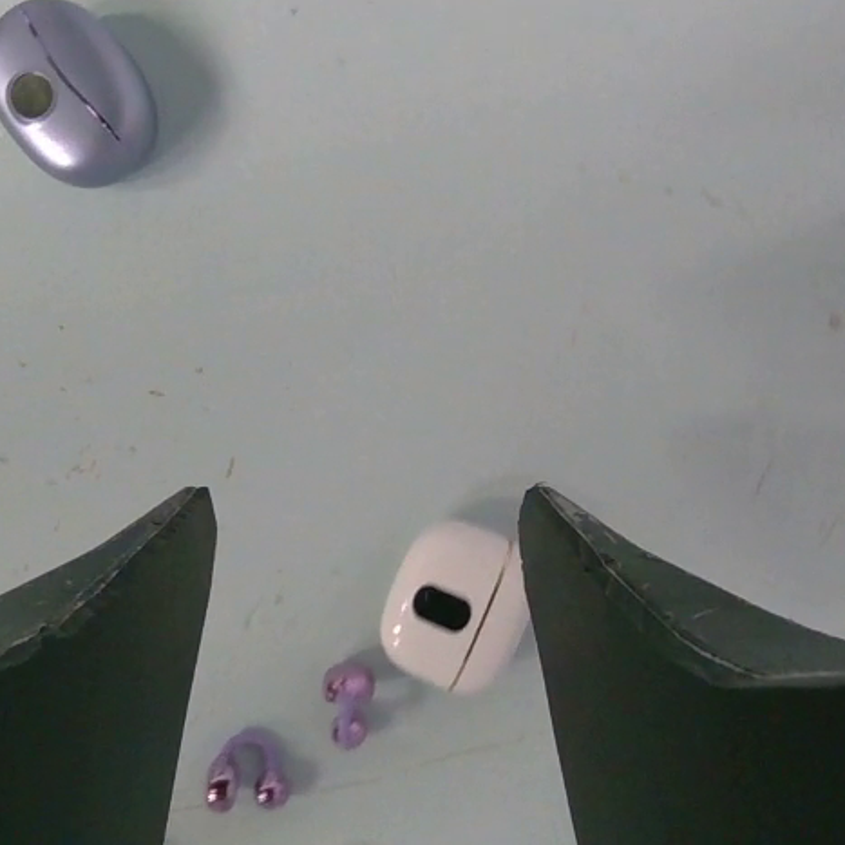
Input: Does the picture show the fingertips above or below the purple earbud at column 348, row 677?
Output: above
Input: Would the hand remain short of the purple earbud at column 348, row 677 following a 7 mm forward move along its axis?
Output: yes
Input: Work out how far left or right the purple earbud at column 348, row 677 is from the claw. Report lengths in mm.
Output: left: 6 mm
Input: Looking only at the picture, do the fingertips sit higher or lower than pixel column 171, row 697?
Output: higher
